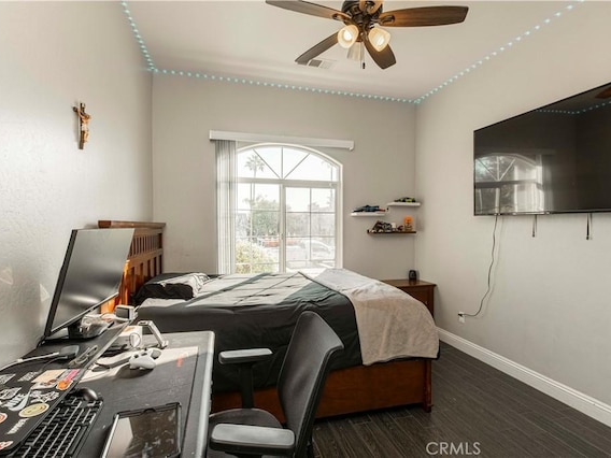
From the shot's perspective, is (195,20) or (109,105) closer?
(109,105)

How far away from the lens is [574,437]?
2.09 m

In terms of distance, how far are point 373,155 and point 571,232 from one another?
95.4 inches

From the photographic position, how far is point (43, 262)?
1.47 m

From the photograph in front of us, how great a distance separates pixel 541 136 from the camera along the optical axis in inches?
103

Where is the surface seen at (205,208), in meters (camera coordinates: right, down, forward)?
(-1.16, -0.25, 3.86)

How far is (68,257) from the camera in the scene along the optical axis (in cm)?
127

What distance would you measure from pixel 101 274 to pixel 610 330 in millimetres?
3176

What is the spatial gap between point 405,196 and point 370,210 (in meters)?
0.63

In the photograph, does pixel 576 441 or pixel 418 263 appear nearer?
pixel 576 441

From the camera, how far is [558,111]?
2478 millimetres

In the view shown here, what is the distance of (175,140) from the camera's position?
376 cm

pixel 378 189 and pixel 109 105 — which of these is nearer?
pixel 109 105

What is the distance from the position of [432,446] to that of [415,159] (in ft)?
11.4

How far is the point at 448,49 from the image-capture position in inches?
122

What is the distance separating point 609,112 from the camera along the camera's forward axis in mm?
2154

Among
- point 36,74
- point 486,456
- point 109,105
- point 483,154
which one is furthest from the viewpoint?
point 483,154

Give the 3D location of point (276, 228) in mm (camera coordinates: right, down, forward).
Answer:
(-361, -8, 4190)

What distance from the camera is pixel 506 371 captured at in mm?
3005

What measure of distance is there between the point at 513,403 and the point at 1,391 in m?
3.02

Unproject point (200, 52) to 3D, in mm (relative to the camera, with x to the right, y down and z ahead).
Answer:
(-1020, -1724, 3220)

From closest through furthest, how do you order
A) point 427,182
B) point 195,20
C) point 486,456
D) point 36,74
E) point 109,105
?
point 36,74
point 486,456
point 109,105
point 195,20
point 427,182

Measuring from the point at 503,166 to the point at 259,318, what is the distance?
2551mm
